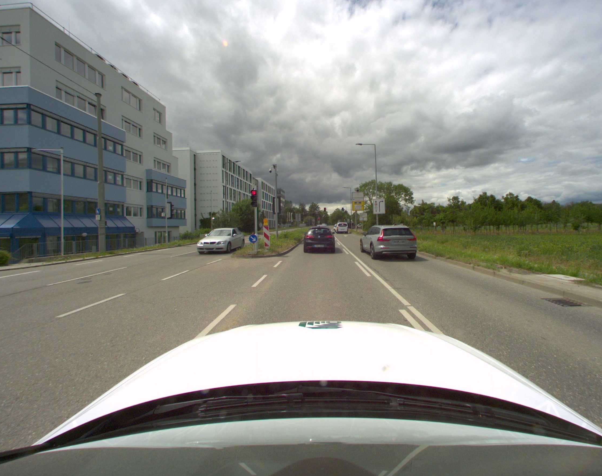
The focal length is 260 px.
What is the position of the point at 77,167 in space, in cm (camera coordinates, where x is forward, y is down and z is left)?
(2786, -722, 2285)

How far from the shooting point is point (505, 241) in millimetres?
21226

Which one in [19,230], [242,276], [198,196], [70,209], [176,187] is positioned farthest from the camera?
[198,196]

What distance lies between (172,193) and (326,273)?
41.7 m

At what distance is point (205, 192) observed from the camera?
200 ft

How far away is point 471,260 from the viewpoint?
335 inches

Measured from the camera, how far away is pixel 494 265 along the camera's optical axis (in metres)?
7.27

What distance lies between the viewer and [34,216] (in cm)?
2332

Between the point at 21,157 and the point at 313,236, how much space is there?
2660 centimetres

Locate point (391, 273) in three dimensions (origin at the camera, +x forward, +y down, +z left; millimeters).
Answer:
(7813, 1056, -2758)

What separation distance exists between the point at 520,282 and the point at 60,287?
39.3ft

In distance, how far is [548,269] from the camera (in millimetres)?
6872

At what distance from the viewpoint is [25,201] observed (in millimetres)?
28540

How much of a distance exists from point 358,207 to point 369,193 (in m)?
20.4

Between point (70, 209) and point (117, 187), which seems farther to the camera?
point (117, 187)

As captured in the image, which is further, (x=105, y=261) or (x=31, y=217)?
(x=31, y=217)

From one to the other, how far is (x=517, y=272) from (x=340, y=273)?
4.77 meters

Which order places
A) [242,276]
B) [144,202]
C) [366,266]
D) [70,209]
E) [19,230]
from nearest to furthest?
[242,276], [366,266], [19,230], [70,209], [144,202]

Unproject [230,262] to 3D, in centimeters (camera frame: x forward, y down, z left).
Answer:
(1104, 98, 288)

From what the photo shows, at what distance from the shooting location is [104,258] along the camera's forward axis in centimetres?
1596

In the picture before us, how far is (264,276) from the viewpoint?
7890 mm

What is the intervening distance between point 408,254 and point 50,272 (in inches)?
555

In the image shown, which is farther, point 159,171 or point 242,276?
point 159,171
